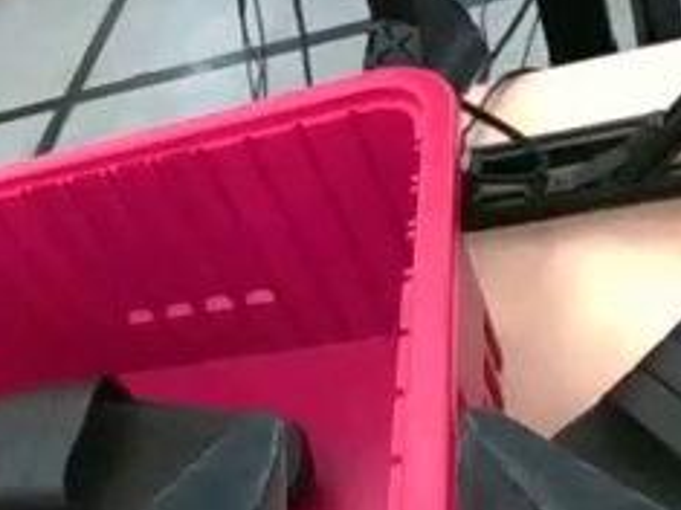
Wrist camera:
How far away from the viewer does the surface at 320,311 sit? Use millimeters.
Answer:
646
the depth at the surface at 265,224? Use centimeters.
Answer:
60.3
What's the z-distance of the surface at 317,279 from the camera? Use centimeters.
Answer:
62.7
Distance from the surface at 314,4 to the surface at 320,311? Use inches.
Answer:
89.6
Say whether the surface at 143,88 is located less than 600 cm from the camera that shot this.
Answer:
yes
